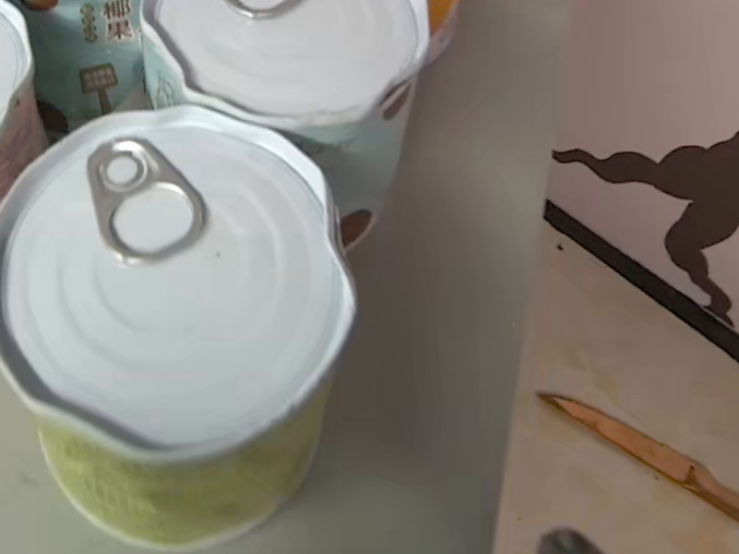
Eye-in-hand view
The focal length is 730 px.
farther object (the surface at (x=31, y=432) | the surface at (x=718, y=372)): surface at (x=718, y=372)
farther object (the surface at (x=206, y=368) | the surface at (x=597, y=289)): surface at (x=597, y=289)
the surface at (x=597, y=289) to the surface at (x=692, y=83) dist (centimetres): 17
